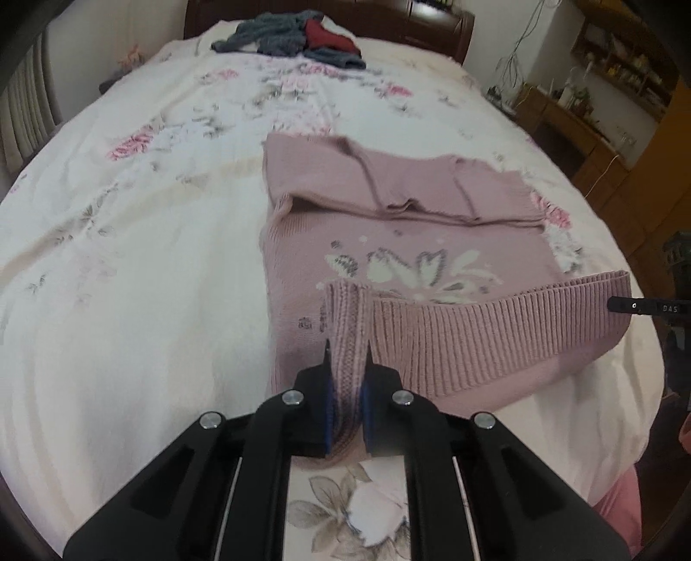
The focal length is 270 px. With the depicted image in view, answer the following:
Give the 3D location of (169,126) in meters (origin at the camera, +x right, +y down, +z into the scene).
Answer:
(-0.335, -0.298, 0.349)

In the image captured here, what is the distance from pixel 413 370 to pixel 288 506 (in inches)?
5.11

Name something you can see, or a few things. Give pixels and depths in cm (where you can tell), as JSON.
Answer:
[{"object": "pink knit sweater", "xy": [414, 241], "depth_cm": 30.6}, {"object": "floral bedspread", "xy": [151, 258], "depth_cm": 20.8}, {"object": "ribbed hem", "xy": [475, 332], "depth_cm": 15.6}, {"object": "headboard", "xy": [432, 17]}]

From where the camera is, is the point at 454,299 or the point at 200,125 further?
the point at 200,125

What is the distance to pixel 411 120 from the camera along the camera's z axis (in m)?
0.53

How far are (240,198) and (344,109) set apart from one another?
38.1cm

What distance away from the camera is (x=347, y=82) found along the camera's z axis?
1.990 feet

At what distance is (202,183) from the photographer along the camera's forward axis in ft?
0.91

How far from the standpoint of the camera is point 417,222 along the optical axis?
1.089 ft

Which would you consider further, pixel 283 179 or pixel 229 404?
pixel 283 179

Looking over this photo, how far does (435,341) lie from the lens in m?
0.15

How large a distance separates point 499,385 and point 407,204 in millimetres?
243

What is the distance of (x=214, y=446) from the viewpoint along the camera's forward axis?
0.06 metres

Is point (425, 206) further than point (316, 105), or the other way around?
point (316, 105)

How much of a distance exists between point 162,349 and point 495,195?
521 mm

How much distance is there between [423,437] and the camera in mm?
61

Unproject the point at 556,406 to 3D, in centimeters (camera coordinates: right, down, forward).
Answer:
(24.3, 14.1, 21.1)

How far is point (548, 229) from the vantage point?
0.40 meters
